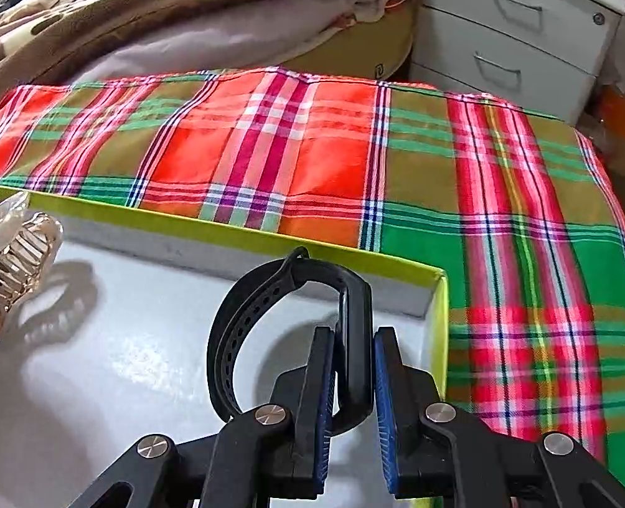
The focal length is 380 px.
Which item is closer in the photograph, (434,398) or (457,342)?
(434,398)

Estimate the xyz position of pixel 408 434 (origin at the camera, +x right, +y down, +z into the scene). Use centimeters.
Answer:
(1.8, 3.7, 6.9)

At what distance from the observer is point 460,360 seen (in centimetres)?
14.7

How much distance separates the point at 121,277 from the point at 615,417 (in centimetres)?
24.3

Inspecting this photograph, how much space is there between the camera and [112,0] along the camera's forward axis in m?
0.397

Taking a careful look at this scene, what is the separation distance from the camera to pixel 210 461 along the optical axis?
2.69 inches

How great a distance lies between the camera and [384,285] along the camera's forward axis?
0.484ft

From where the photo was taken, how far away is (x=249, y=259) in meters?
0.160

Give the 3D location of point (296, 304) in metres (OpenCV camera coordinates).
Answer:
(-0.007, 0.021, 0.163)

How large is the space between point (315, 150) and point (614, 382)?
0.660ft

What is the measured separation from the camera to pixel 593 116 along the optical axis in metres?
0.689

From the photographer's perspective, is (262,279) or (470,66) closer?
(262,279)

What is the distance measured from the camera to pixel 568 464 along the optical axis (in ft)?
0.168

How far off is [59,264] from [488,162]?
0.257 m

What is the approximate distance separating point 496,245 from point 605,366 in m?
0.084

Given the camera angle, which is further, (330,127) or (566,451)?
(330,127)

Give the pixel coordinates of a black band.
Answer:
[254,318]

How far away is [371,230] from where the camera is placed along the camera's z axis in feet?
0.616
